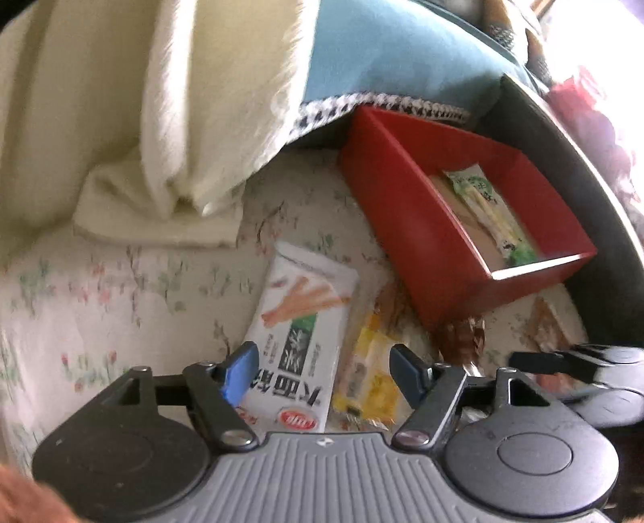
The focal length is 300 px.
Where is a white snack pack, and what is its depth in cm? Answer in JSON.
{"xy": [298, 326], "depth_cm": 18.6}
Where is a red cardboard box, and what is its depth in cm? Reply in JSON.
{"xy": [390, 157], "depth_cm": 20.0}
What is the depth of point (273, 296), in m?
0.19
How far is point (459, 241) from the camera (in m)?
0.16
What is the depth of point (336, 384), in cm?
17.6
